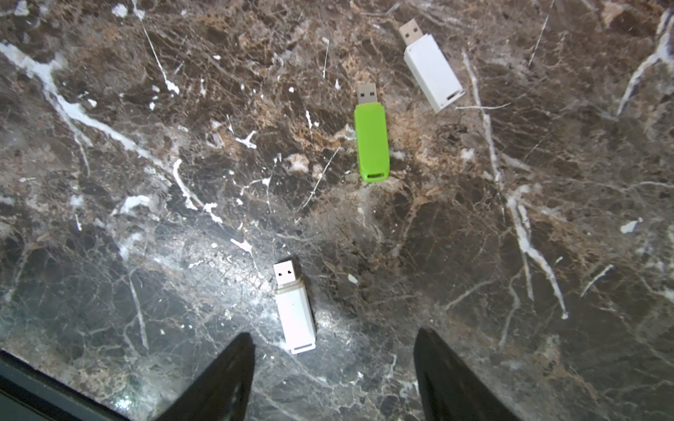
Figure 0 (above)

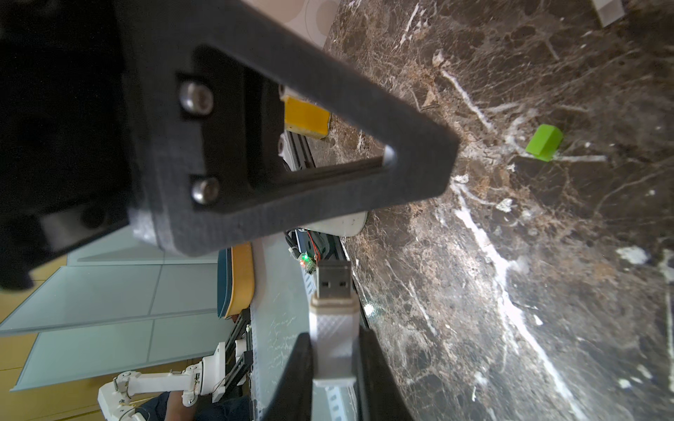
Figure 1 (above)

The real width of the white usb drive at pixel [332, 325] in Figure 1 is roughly 18 mm.
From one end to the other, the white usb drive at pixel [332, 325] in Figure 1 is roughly 48 mm.
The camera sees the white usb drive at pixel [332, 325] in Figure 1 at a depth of 85 mm.
